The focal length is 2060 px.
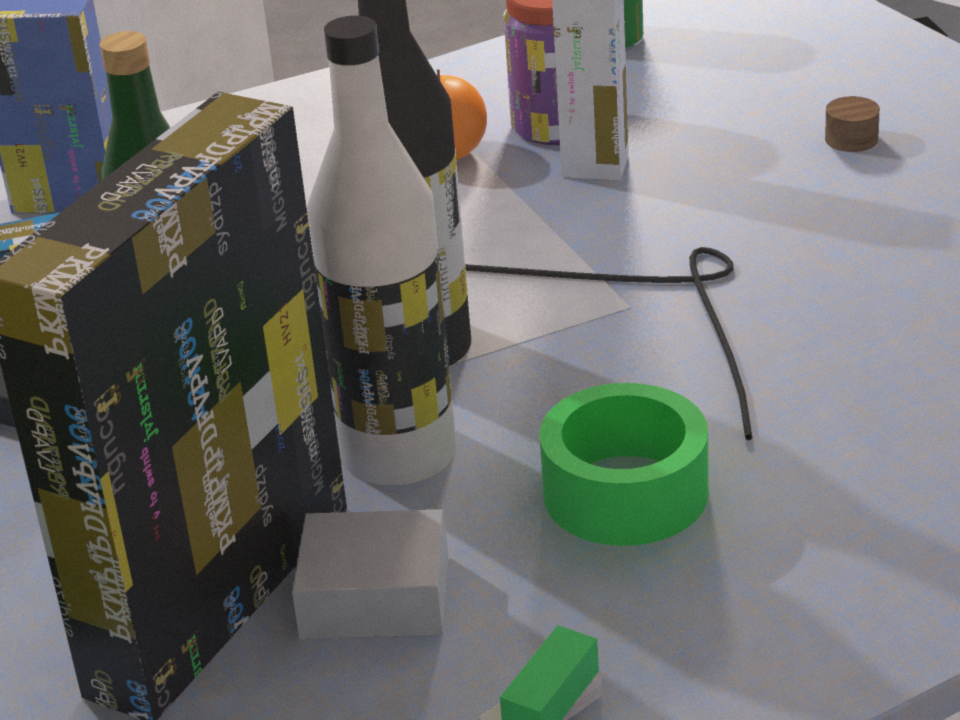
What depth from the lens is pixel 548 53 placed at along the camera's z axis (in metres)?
1.616

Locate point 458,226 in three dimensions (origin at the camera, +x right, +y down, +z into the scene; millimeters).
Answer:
(-14, -89, 1377)

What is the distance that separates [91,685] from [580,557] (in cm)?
29.8

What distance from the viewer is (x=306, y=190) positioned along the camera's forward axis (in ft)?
5.361

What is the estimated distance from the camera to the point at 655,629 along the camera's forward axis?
118.4 cm

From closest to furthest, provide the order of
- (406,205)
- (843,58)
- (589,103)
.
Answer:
1. (406,205)
2. (589,103)
3. (843,58)

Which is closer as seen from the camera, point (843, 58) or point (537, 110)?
point (537, 110)

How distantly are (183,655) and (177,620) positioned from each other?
0.025 metres

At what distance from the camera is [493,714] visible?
1.112 metres

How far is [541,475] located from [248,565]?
0.690 feet

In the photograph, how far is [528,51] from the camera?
1620 mm

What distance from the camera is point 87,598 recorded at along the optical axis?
1.113 m

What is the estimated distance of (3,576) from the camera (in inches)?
49.78

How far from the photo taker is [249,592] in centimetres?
120.9

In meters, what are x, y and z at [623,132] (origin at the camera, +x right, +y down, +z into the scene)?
(0.112, -0.178, 1.611)

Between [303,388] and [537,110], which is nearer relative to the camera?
[303,388]

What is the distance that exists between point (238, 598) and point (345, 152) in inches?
10.50
